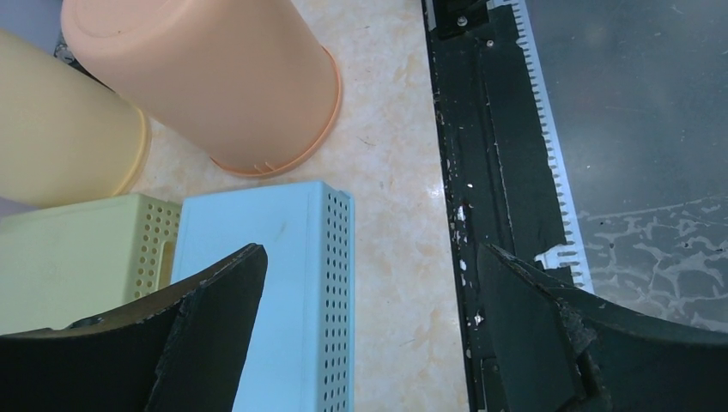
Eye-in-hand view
- distant one of the spot at pixel <268, 356>, the spot at pixel <154, 174>: The spot at pixel <154, 174>
- the spot at pixel <268, 356> distance from the spot at pixel <512, 29>: 49.0cm
- the spot at pixel <343, 159> camera depth: 50.6cm
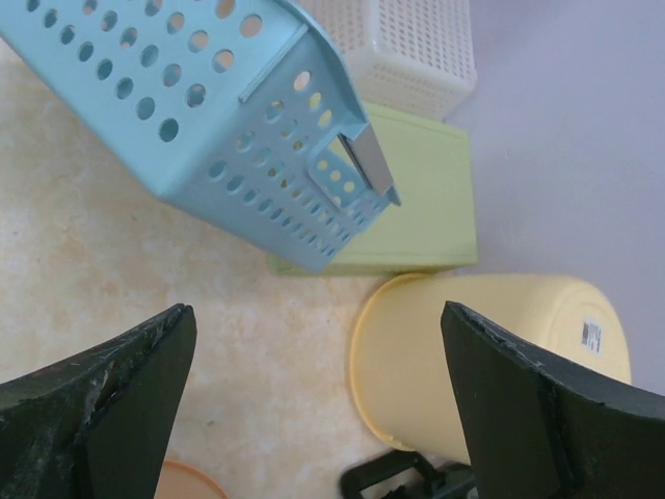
- distant one of the spot at pixel <124, 35>, the spot at pixel <26, 330>: The spot at pixel <26, 330>
- the spot at pixel <26, 330> distance from the spot at pixel <403, 70>: 48.4cm
- the spot at pixel <608, 286> camera depth: 55.7cm
